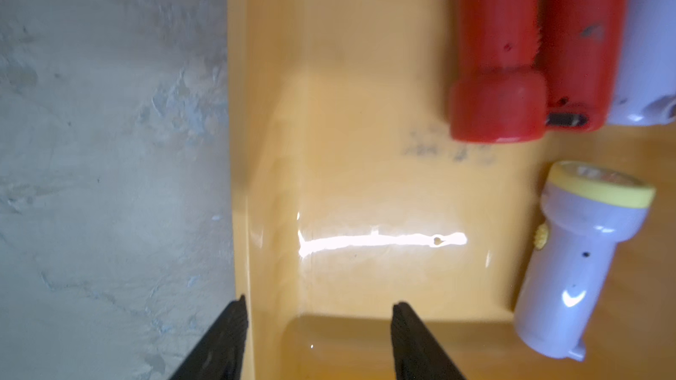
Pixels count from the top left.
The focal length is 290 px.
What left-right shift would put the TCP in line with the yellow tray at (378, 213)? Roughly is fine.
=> Close to 4 centimetres to the right.
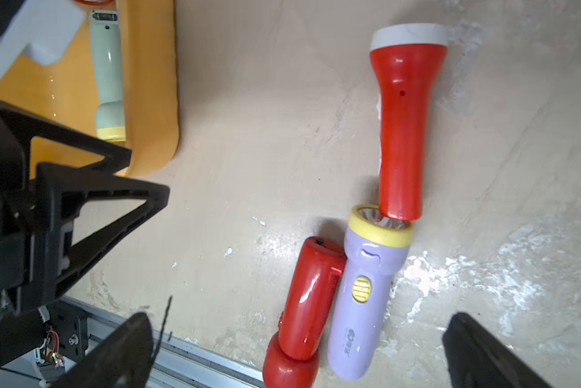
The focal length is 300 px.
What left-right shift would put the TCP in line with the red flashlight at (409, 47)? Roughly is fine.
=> Close to 6 centimetres to the right.
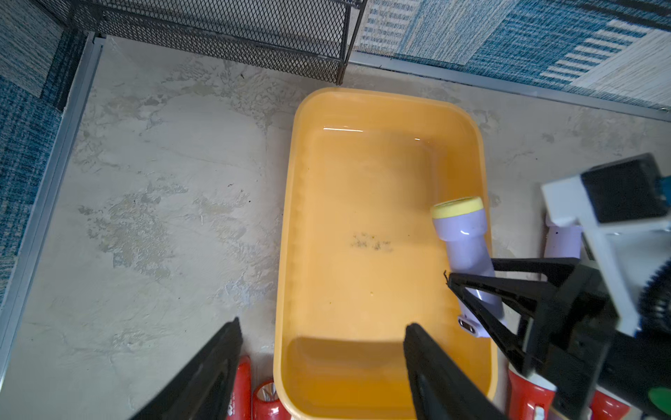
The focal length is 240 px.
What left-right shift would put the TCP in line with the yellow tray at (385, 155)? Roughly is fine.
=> Close to 9 centimetres to the right.
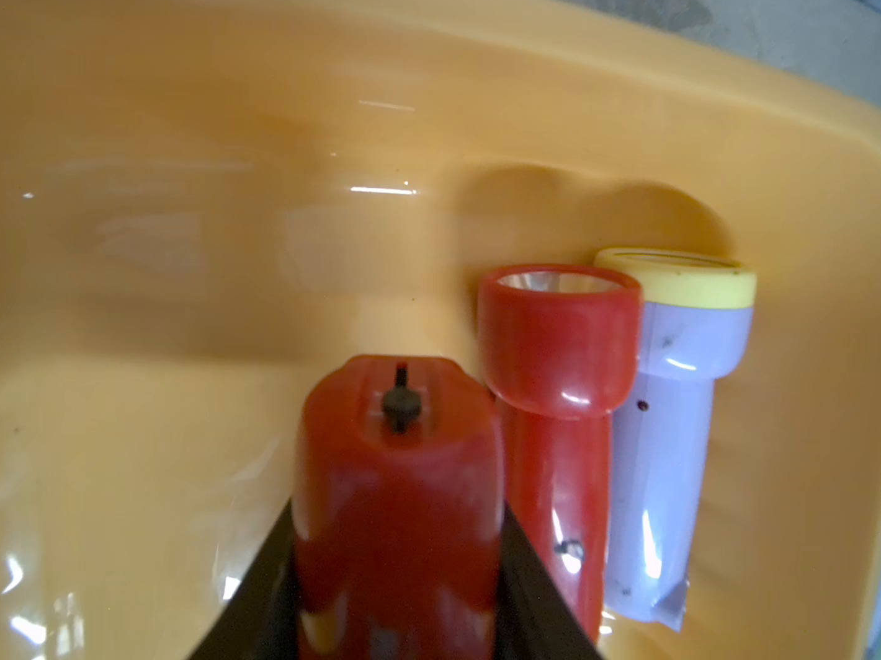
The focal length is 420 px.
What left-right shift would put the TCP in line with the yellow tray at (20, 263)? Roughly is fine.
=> Close to 9 centimetres to the left.
